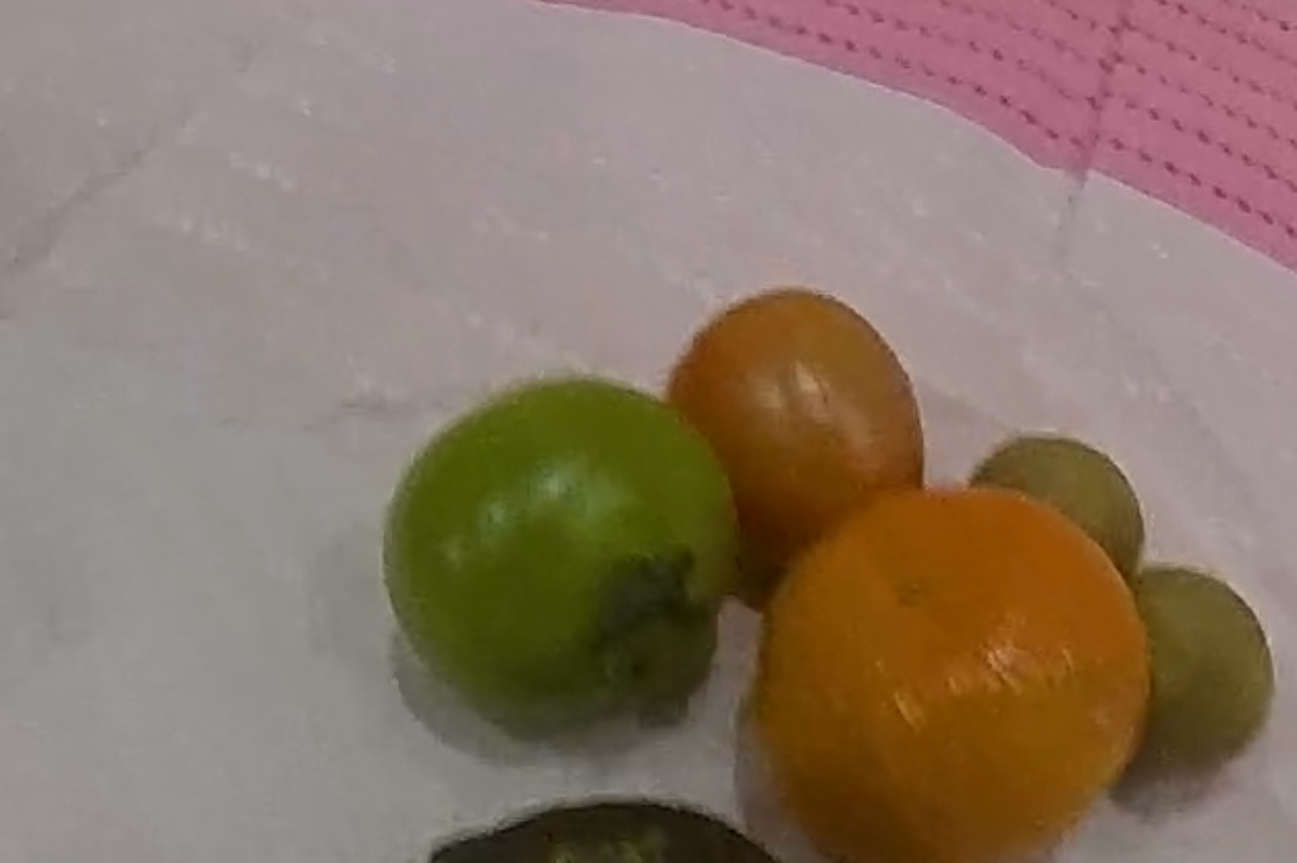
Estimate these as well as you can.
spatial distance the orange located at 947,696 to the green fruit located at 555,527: 40 millimeters.
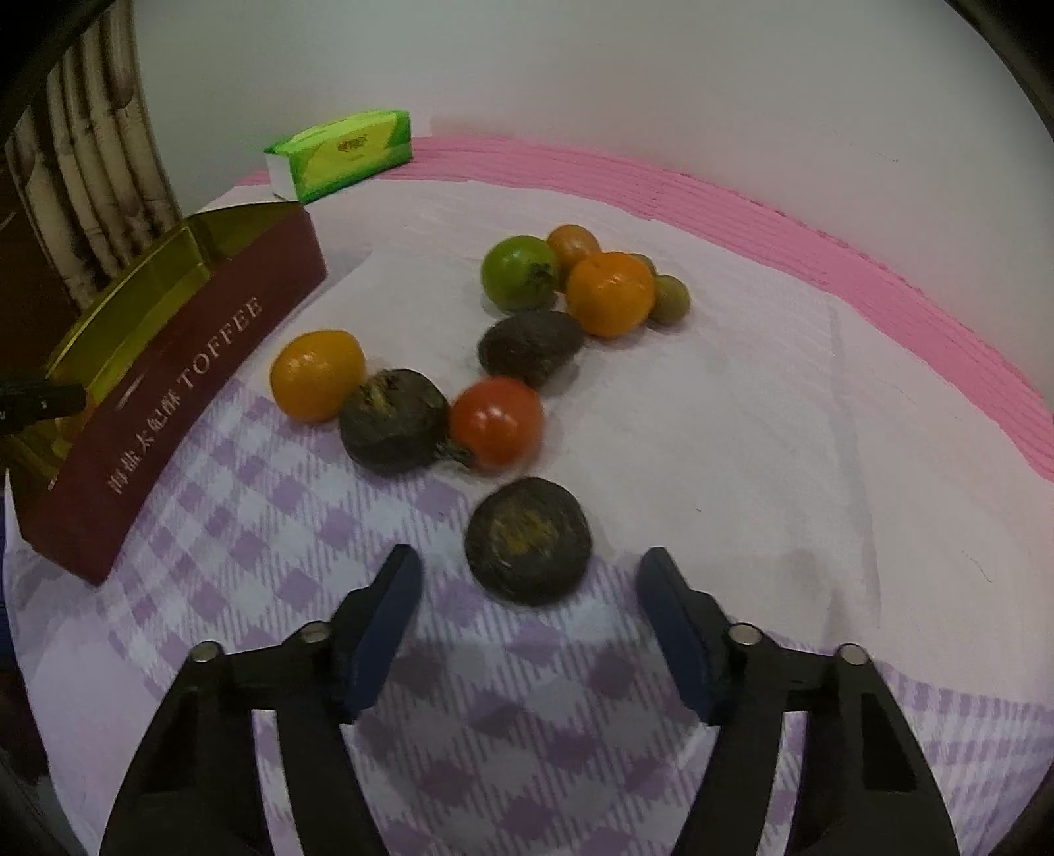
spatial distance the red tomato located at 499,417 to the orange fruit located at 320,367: 69 millimeters.
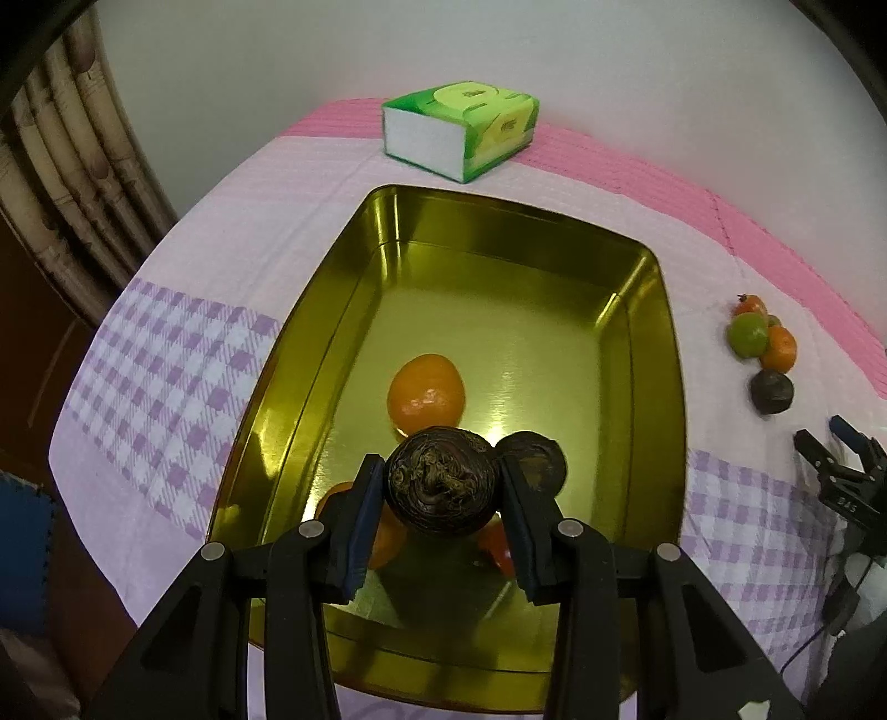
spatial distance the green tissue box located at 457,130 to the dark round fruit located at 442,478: 250 millimeters.
